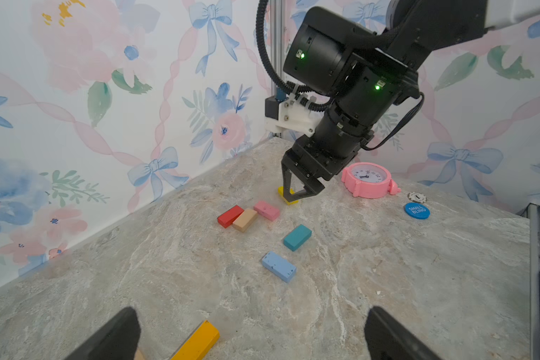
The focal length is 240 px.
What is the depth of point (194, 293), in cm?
41.7
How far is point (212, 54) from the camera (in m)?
0.670
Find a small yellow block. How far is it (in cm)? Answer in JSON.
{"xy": [188, 356], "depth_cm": 32.6}
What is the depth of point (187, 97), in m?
0.654
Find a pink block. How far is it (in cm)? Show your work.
Location: (266, 210)
Edge pixels: (256, 204), (278, 216)
Span in pixels = sqrt((278 - 256)^2 + (216 - 204)^2) = 25 px
Actual span: about 6.2 cm
Depth = focal length * actual span / span in pixels = 240 * 6.2 / 25 = 59.5 cm
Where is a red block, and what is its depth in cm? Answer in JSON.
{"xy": [231, 215], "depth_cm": 55.3}
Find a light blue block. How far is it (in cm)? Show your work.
Location: (273, 262)
Edge pixels: (264, 256), (293, 276)
Span in pixels = sqrt((293 - 264)^2 + (276 - 256)^2) = 35 px
Actual span: about 6.2 cm
Depth = focal length * actual span / span in pixels = 240 * 6.2 / 35 = 42.5 cm
